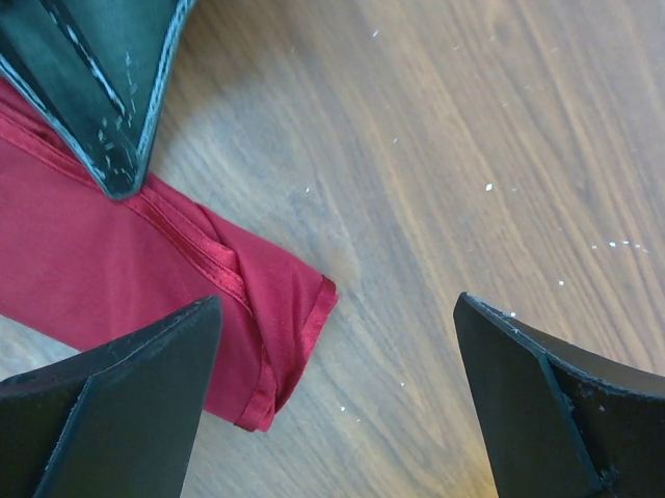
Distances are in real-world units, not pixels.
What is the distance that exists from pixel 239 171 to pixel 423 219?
4.13 inches

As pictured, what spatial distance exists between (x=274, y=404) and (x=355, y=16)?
20.5 centimetres

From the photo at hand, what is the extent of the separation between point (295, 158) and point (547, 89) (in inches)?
6.96

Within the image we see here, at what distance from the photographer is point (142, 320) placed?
182mm

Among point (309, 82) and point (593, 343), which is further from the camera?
point (593, 343)

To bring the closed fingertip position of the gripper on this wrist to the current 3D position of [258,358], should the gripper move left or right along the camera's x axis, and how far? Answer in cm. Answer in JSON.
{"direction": "left", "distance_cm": 3.8}

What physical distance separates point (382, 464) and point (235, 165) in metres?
0.18

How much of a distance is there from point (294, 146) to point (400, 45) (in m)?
0.09

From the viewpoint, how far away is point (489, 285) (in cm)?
25.3

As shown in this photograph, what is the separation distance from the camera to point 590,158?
279mm

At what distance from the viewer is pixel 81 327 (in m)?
0.17

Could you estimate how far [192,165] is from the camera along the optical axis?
0.19 m

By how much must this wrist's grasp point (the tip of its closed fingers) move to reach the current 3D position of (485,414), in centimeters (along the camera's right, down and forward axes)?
(4.4, 2.9, -3.0)

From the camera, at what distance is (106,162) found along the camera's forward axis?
0.16 metres

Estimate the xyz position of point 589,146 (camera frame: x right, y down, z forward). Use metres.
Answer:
(0.171, -0.075, 0.279)

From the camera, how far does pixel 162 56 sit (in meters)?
0.15

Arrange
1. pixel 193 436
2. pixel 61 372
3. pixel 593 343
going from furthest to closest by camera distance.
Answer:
pixel 593 343, pixel 193 436, pixel 61 372

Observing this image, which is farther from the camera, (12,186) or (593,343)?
(593,343)

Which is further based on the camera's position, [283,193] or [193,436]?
[283,193]

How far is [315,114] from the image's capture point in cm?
21.0

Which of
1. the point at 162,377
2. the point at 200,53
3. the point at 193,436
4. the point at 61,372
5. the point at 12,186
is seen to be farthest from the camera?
the point at 200,53

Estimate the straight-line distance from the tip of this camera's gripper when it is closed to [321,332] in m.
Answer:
0.07

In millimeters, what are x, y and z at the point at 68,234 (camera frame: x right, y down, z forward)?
(-117, -9, 173)

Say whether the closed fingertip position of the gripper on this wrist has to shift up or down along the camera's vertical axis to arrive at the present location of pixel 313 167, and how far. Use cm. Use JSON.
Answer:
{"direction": "up", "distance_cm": 6.3}

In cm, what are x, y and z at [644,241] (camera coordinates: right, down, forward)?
(22.7, -1.1, 30.2)

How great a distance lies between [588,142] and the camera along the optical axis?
27.8cm
